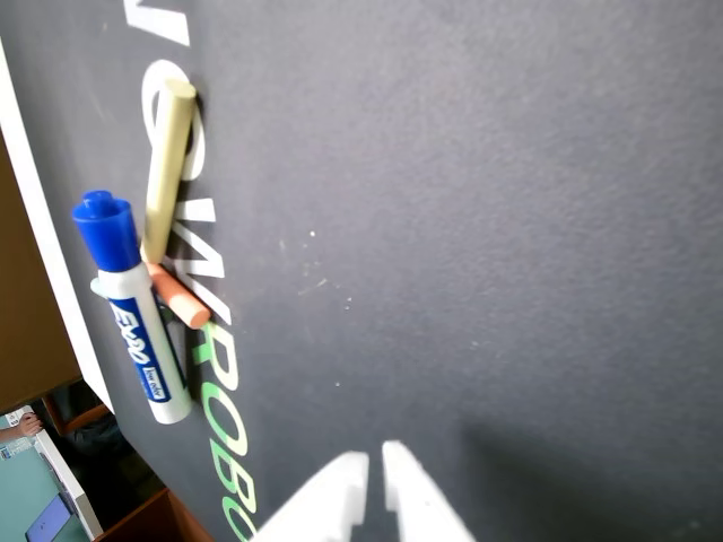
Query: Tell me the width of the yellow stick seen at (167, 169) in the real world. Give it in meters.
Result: ~0.010 meters.
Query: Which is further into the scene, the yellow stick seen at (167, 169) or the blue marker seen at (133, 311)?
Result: The blue marker.
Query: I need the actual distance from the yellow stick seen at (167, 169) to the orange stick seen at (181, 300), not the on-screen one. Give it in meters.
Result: ~0.054 meters.
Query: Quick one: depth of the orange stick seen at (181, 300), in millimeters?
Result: ~160 millimeters.
